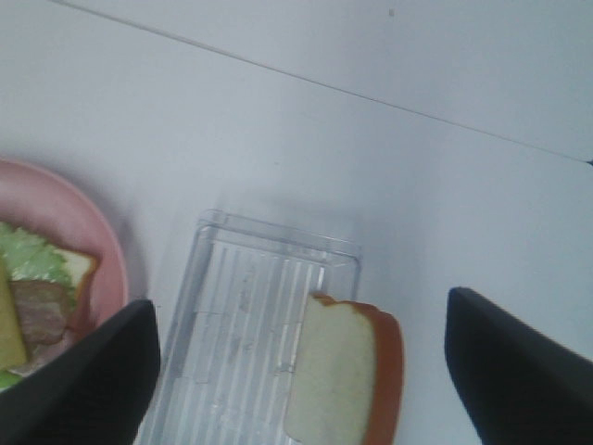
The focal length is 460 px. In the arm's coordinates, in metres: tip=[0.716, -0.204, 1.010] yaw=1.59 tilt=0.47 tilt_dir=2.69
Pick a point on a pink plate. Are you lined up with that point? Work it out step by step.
Pink plate: at (40, 201)
Where the gripper would land: (215, 259)
Offset right in the image ≈ -0.131 m
Offset up in the image ≈ 0.047 m
Image right, in the arm's axes = (cos(yaw), sin(yaw)) = (cos(1.59), sin(1.59)) = (-0.019, 1.000)
Image up, in the arm's axes = (-sin(yaw), cos(yaw)) = (-1.000, -0.019)
Move = offset right * image right + offset up * image up = -0.131 * (-0.019, 1.000) + 0.047 * (-1.000, -0.019) = (-0.045, -0.132) m
Goal = tip + move = (0.716, -0.204) + (-0.045, -0.132) = (0.671, -0.336) m
Distance to move = sqrt((-0.045)^2 + (-0.132)^2) = 0.139 m
Lined up (within 0.02 m)? 0.139 >= 0.02, so no
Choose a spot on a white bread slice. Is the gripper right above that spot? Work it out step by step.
White bread slice: at (348, 366)
Where the gripper would land: (215, 259)
Offset right in the image ≈ 0.077 m
Offset up in the image ≈ -0.062 m
Image right, in the arm's axes = (cos(yaw), sin(yaw)) = (cos(1.59), sin(1.59)) = (-0.019, 1.000)
Image up, in the arm's axes = (-sin(yaw), cos(yaw)) = (-1.000, -0.019)
Move = offset right * image right + offset up * image up = 0.077 * (-0.019, 1.000) + (-0.062) * (-1.000, -0.019) = (0.061, 0.078) m
Goal = tip + move = (0.716, -0.204) + (0.061, 0.078) = (0.777, -0.126) m
Distance to move = sqrt(0.061^2 + 0.078^2) = 0.099 m
Lined up (within 0.02 m)? 0.099 >= 0.02, so no
